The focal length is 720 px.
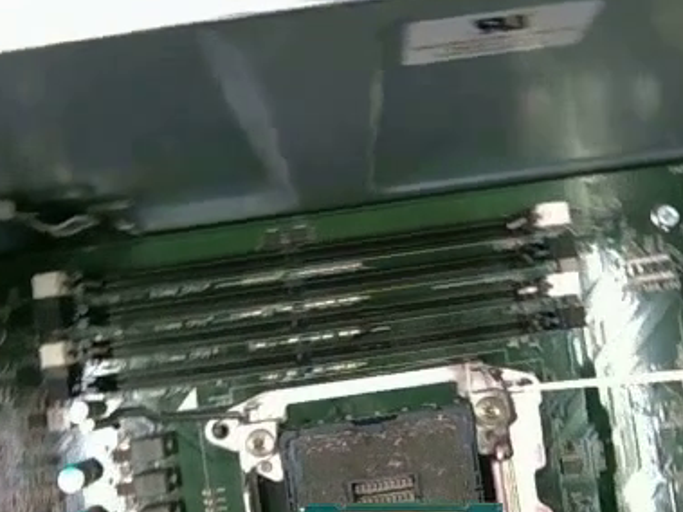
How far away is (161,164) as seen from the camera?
0.536ft

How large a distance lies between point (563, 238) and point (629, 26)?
9.7cm

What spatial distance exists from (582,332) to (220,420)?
11.5 centimetres

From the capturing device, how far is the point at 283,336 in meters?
0.219

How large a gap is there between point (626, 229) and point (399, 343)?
80mm

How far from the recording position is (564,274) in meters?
0.205

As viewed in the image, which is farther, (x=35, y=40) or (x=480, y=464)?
(x=480, y=464)

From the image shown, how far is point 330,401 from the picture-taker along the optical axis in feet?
0.709

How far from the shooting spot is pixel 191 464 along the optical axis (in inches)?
8.50

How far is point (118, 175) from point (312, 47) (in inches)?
2.95

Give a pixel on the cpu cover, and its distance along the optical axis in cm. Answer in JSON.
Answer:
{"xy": [633, 491], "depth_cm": 21.2}

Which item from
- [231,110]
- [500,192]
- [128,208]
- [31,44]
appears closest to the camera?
[31,44]

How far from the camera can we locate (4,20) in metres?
0.077

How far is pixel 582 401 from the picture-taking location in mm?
216

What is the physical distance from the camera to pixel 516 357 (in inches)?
8.59

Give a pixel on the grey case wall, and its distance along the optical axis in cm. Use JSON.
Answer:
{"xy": [328, 69], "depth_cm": 12.1}

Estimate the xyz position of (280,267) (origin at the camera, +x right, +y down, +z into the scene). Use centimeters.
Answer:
(-1.9, 0.4, 22.2)

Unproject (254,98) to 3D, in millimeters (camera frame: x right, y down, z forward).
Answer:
(-15, -28, 130)

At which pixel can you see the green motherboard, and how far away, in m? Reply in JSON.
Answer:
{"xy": [619, 280], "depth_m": 0.221}

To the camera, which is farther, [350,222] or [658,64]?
[350,222]
